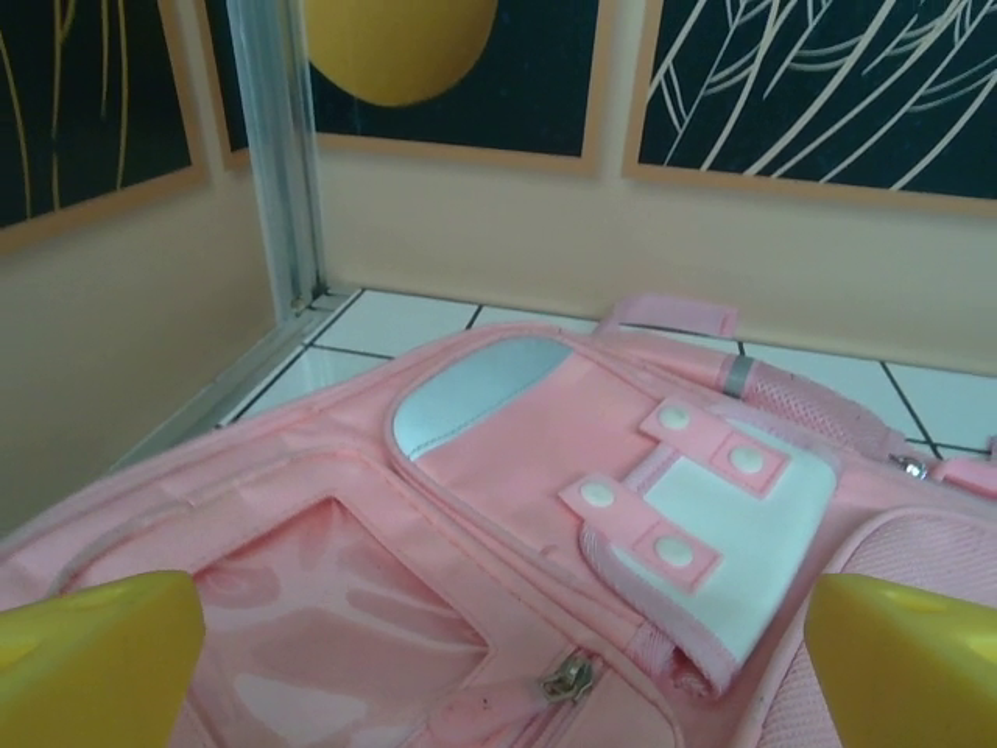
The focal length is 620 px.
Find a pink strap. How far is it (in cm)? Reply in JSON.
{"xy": [651, 310], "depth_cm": 48.9}
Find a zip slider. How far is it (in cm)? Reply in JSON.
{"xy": [479, 712], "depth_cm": 16.8}
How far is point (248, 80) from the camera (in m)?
0.439
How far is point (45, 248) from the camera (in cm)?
31.1
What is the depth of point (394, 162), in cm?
49.0
